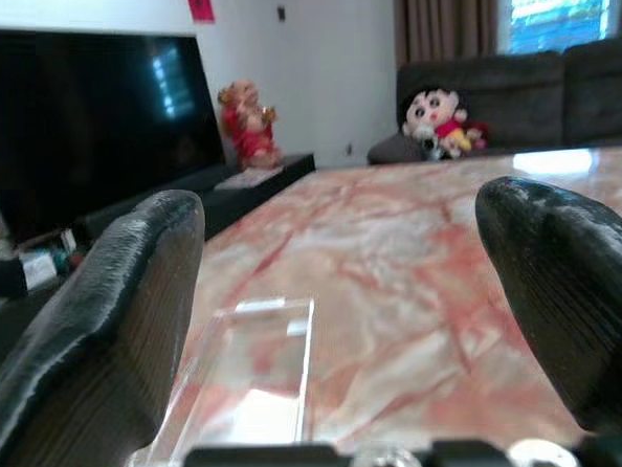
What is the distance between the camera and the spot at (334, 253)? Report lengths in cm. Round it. 54
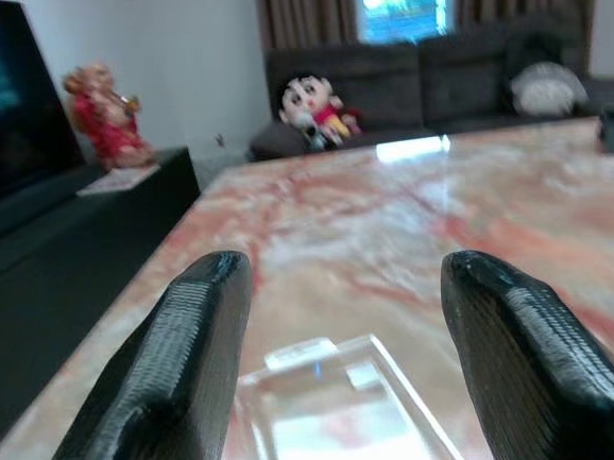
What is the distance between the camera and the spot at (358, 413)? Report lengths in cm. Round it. 27
